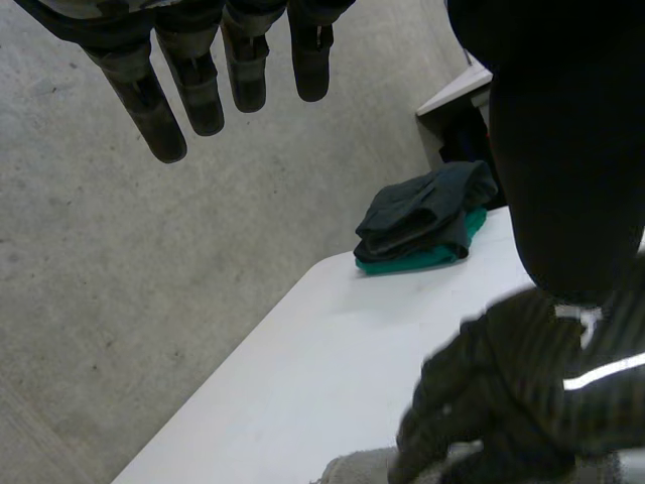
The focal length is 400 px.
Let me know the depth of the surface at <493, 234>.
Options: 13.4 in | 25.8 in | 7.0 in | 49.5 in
25.8 in

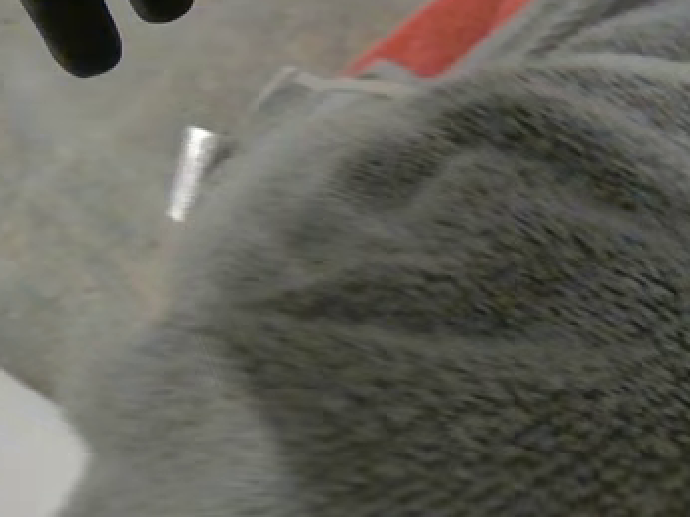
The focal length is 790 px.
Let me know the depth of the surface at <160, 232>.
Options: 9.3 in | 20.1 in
20.1 in

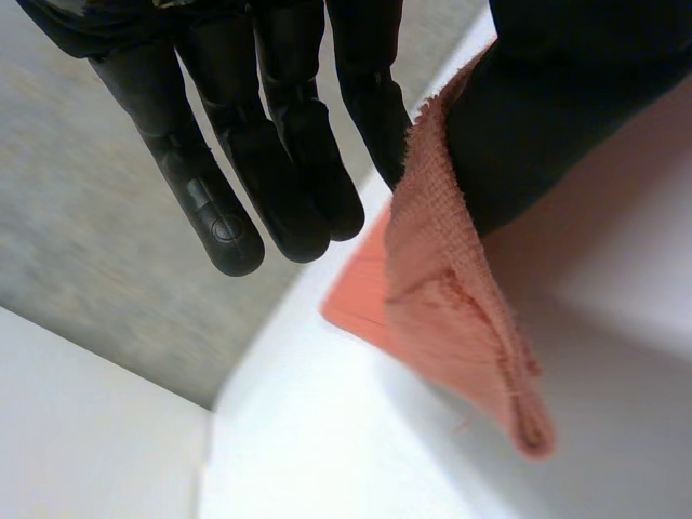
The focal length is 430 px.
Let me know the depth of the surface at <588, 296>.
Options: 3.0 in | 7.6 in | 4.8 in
7.6 in

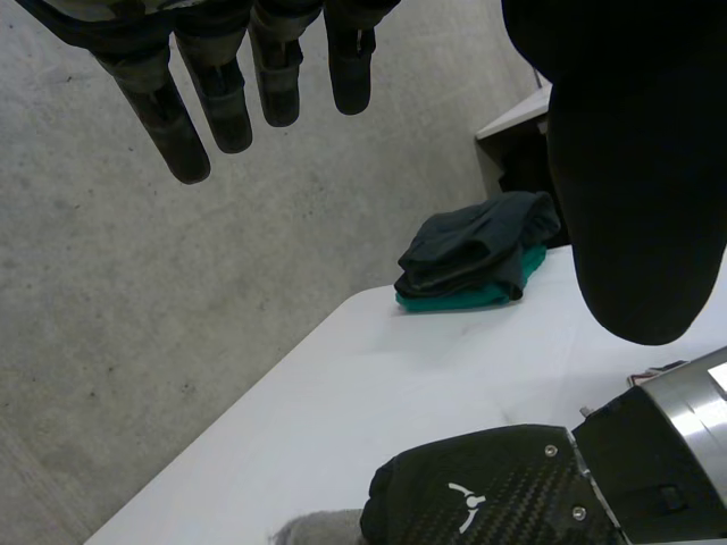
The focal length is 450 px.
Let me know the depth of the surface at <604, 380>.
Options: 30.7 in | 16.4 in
16.4 in

